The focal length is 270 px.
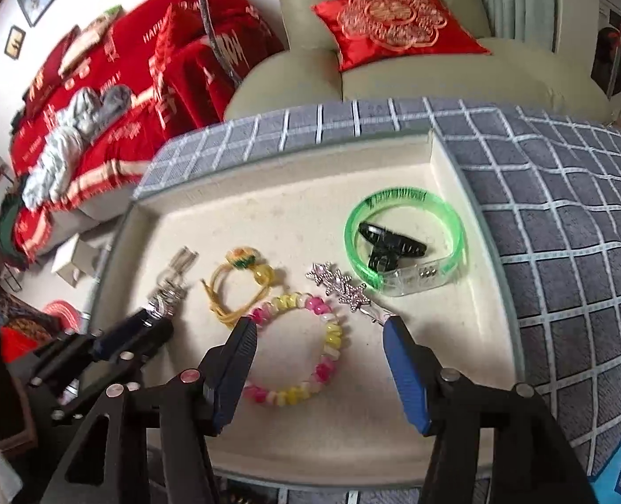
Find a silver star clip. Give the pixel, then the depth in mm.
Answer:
(341,291), 158 mm

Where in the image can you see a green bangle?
(406, 240)

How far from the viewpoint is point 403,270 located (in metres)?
0.141

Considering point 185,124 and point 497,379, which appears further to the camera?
point 185,124

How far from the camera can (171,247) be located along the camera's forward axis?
224 millimetres

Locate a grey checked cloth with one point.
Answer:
(591,262)

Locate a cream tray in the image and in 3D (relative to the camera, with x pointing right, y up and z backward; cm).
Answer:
[281, 438], at (-1.7, -10.4, -12.5)

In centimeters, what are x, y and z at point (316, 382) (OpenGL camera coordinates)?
(0.3, -7.0, -13.4)

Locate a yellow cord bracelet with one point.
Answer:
[237,288]

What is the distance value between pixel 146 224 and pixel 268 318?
184mm

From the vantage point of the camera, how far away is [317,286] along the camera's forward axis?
0.167 metres

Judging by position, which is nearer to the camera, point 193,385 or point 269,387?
point 193,385

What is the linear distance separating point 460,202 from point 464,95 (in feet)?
1.353

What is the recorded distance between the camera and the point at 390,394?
0.407 ft

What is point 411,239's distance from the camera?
0.150m

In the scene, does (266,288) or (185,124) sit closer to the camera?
(266,288)

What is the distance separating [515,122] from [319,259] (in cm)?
24.8

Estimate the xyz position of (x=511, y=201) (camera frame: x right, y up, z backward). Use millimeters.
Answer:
(149, 38, -160)

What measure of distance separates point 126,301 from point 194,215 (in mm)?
106

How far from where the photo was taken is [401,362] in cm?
8.8

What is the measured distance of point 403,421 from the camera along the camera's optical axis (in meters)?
0.115

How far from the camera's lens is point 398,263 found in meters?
0.152
